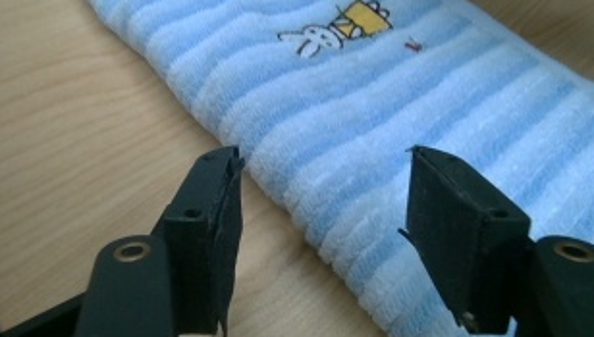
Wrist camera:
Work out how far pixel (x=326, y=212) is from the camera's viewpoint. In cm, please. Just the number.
13.2
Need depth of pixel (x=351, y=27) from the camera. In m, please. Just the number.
0.191
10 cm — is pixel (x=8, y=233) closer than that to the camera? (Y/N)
N
